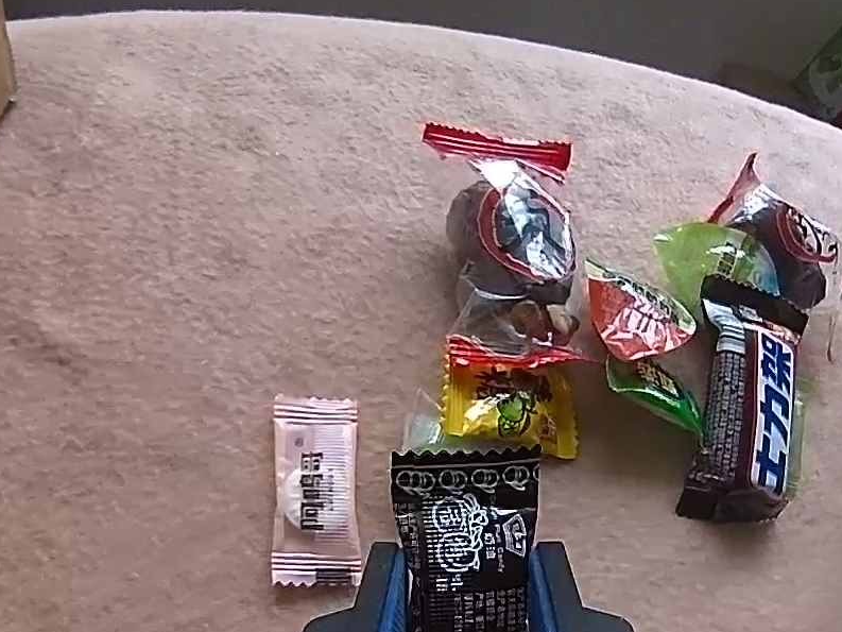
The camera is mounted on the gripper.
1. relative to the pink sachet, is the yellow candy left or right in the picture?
right
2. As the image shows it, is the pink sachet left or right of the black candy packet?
left
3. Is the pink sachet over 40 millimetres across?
no
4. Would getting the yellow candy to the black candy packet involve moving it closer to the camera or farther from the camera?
closer
